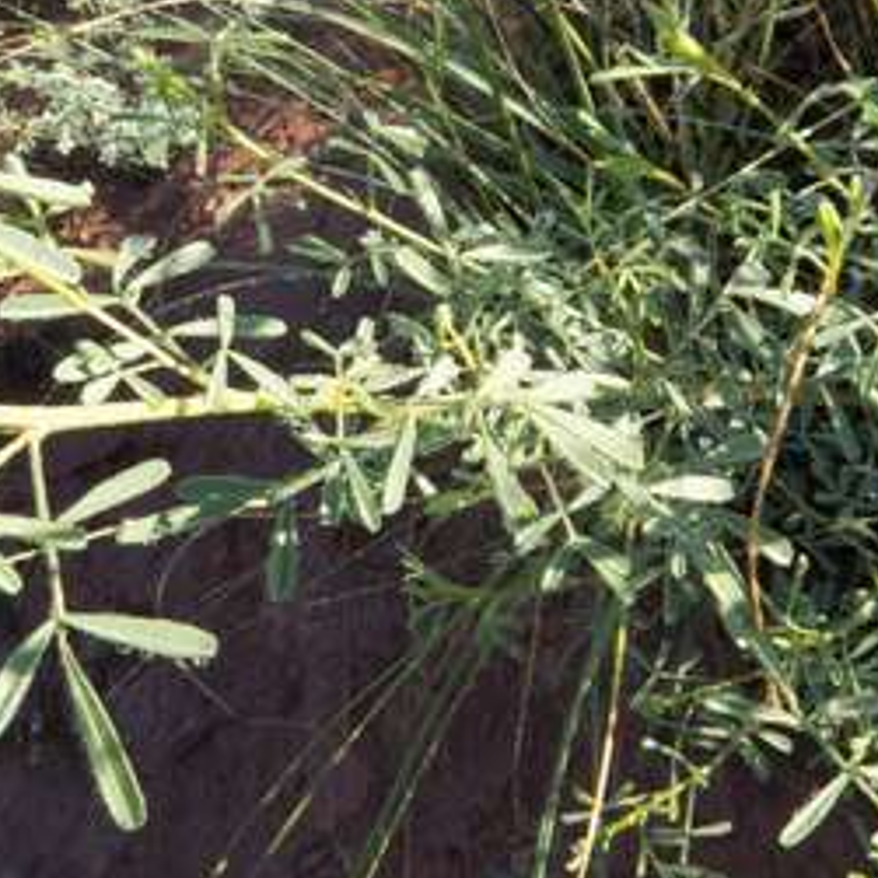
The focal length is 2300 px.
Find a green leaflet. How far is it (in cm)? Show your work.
Position in the image: (103, 746)
Edges: (61, 638), (134, 830)
Apparent size = sqrt((134 - 61)^2 + (830 - 638)^2) = 205 px
Real size ≈ 2.2 cm
Depth = focal length * real size / apparent size = 2300 * 2.2 / 205 = 24.7 cm
